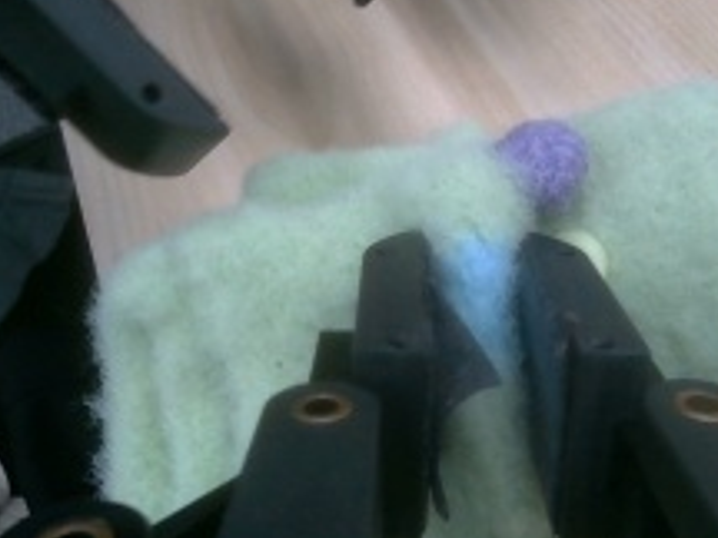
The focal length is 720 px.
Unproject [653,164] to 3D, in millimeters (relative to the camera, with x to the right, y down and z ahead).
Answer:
(38, -13, 91)

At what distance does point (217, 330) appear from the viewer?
9.7cm

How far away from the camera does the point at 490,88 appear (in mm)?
175

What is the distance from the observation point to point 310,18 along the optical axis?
200 millimetres

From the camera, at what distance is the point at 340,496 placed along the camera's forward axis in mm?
57

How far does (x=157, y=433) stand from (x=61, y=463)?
0.172m

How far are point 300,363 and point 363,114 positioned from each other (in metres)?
0.100

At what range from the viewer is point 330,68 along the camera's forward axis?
19.0 centimetres

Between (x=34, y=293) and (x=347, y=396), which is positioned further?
(x=34, y=293)

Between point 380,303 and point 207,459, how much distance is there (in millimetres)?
35

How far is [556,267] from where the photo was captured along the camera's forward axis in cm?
8.3

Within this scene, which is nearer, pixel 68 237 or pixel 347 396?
pixel 347 396

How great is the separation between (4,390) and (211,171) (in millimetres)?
135

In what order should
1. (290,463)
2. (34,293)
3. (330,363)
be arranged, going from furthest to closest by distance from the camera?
(34,293) > (330,363) > (290,463)

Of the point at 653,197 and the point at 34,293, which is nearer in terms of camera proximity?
the point at 653,197

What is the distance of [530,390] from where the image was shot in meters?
0.083

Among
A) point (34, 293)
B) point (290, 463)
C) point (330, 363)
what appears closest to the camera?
point (290, 463)

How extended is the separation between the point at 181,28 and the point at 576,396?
0.179 meters

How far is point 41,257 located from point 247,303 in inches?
8.33

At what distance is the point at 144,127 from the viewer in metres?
0.106

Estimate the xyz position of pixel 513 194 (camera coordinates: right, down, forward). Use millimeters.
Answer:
(19, -9, 89)

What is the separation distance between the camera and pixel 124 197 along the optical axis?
0.619ft

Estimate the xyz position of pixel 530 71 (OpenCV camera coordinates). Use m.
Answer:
(0.042, -0.049, 0.174)
